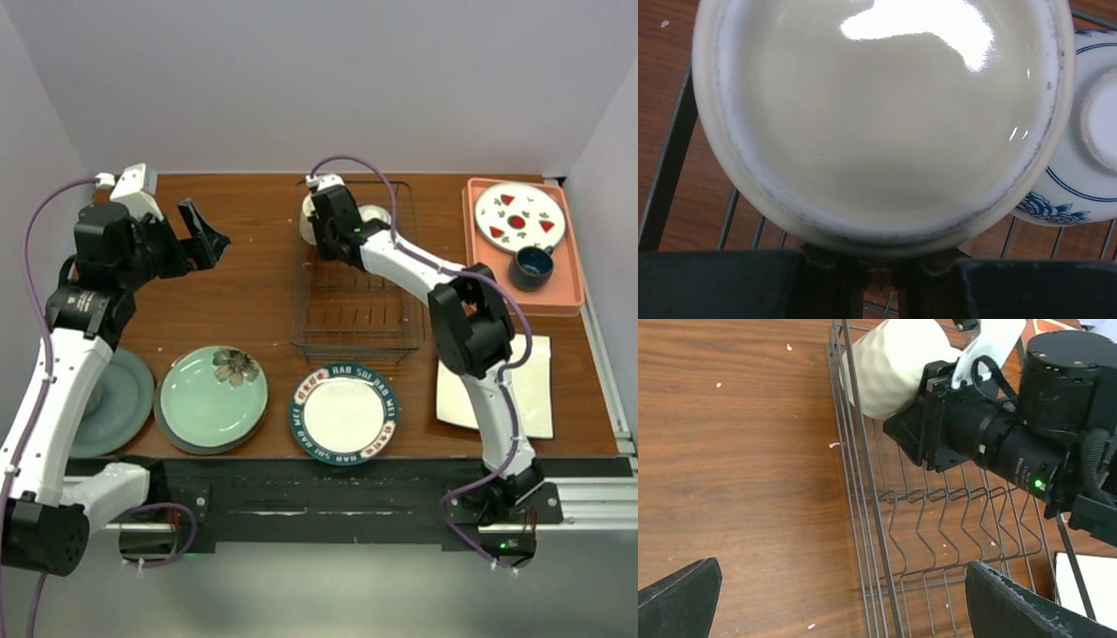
Tool tip moves 60 centimetres along its heading. Still short of the mug at (896, 362) afterwards? no
How far is the rack at (885, 560) displaced sideways from the gripper fingers? Don't use digits. three centimetres right
If the gripper were to line up with the mug at (896, 362), would it shift left or right? right
If we only count the gripper's forward direction, how far is the rack at (885, 560) from the fingertips? Don't use digits. fourteen centimetres
